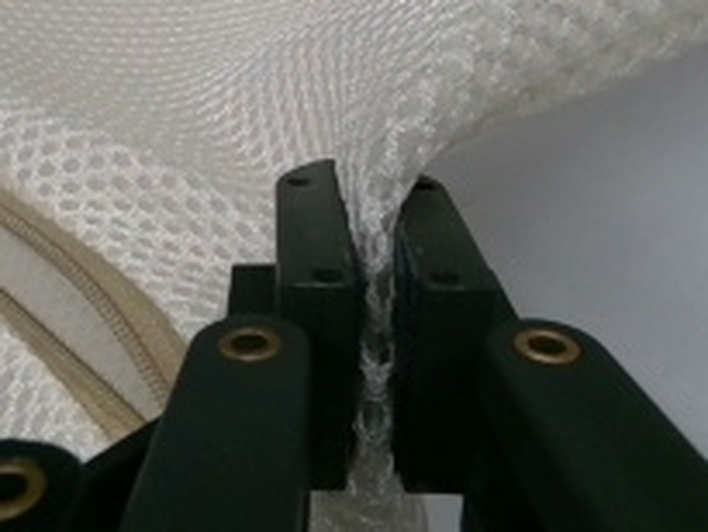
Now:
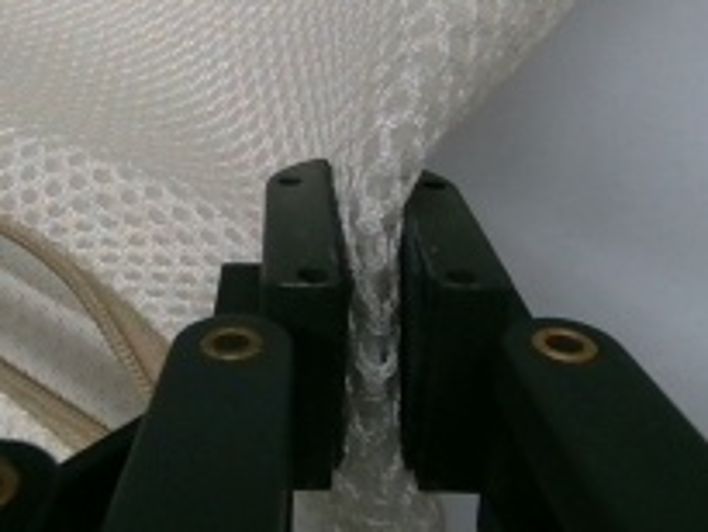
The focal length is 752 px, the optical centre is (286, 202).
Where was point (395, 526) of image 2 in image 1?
moved
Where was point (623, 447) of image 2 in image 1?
on the gripper
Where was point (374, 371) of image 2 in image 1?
moved
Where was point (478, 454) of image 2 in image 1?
on the gripper
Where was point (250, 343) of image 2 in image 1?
on the gripper
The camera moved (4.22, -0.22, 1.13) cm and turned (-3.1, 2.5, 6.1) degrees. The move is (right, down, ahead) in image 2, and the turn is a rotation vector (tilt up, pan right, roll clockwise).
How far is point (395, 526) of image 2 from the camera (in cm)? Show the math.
In image 1: it moved, so can't triangulate
Estimated depth ≈ 8.7 cm
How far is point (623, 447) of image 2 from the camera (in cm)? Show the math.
In image 1: it moves with the camera, so can't triangulate
Estimated depth ≈ 5.6 cm
